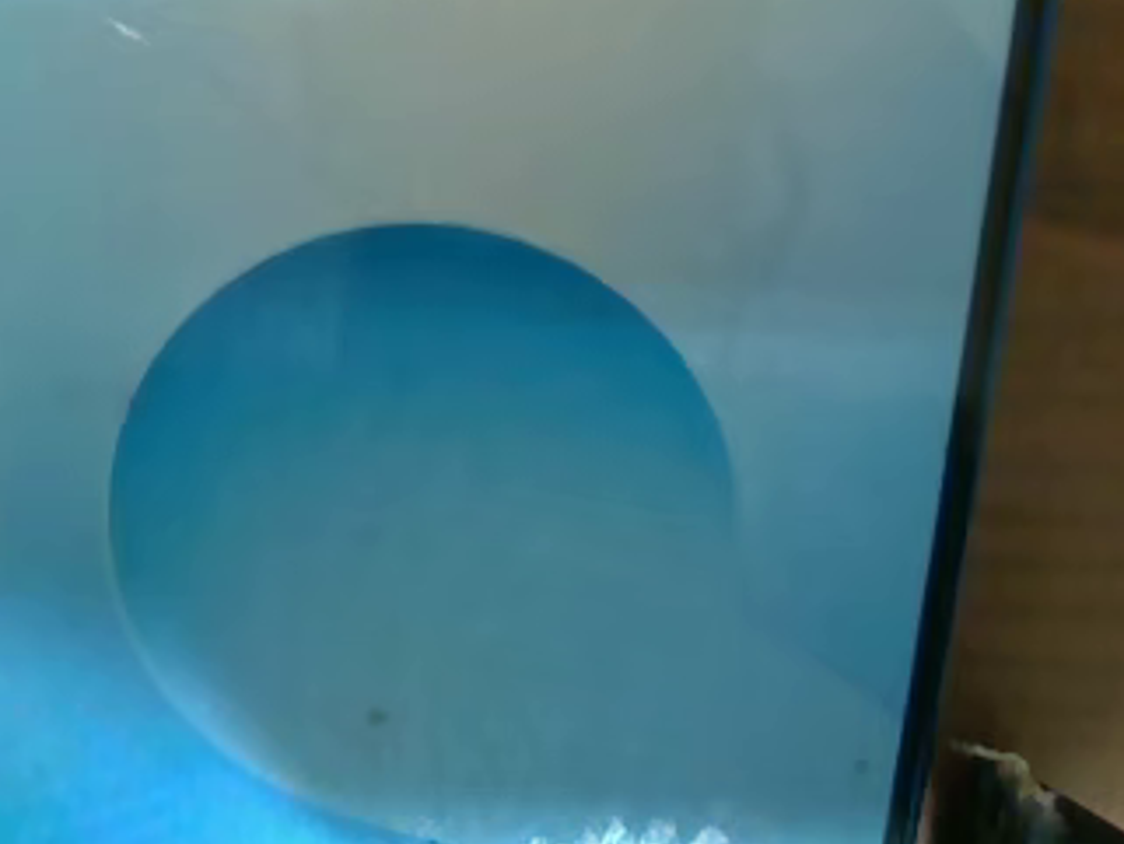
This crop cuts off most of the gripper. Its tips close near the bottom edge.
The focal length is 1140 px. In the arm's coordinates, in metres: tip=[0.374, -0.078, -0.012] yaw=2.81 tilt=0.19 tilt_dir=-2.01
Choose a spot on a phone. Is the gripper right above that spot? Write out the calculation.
Phone: at (435, 141)
Going straight down, the gripper lands at: (460, 842)
Offset right in the image ~ -0.002 m
Offset up in the image ~ 0.058 m
Image right, in the arm's axes = (cos(yaw), sin(yaw)) = (cos(2.81), sin(2.81)) = (-0.946, 0.326)
Image up, in the arm's axes = (-sin(yaw), cos(yaw)) = (-0.326, -0.946)
Move = offset right * image right + offset up * image up = -0.002 * (-0.946, 0.326) + 0.058 * (-0.326, -0.946) = (-0.017, -0.056) m
New position = tip + move = (0.374, -0.078) + (-0.017, -0.056) = (0.357, -0.134) m
Distance to move = sqrt((-0.017)**2 + (-0.056)**2) = 0.059 m
Lined up (within 0.02 m)? 0.059 >= 0.02, so no
